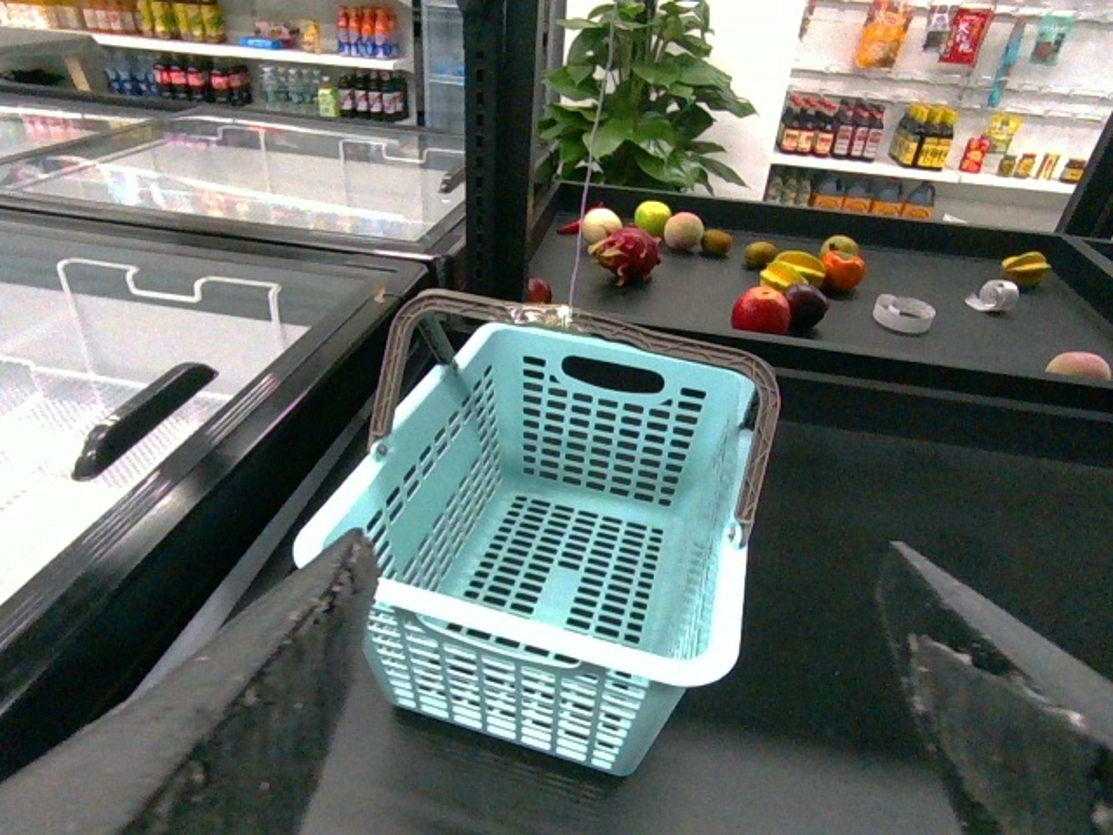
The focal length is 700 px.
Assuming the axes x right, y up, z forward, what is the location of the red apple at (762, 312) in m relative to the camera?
[0.340, 0.188, 1.143]

